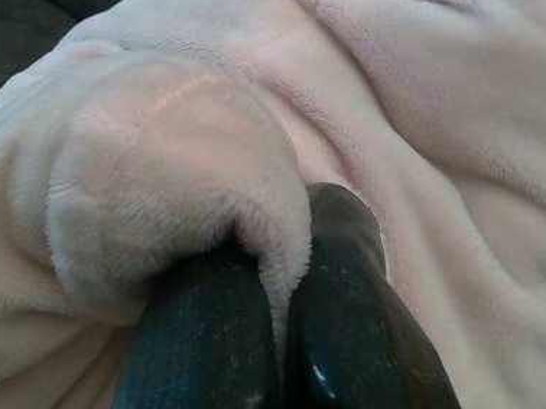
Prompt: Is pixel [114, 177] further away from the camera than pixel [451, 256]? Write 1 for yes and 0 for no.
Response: 0

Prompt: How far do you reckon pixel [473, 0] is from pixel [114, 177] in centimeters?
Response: 8.5 cm

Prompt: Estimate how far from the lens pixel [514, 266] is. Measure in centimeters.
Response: 12.8 cm

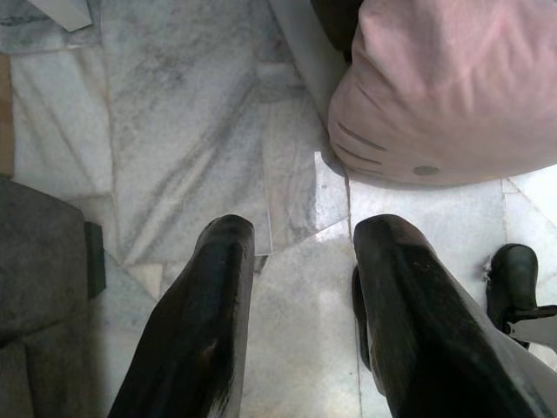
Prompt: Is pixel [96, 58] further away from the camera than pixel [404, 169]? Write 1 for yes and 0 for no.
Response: 1

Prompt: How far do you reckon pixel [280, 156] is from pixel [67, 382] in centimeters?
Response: 47.0 cm

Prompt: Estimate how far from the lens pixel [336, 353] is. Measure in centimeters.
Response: 60.6 cm

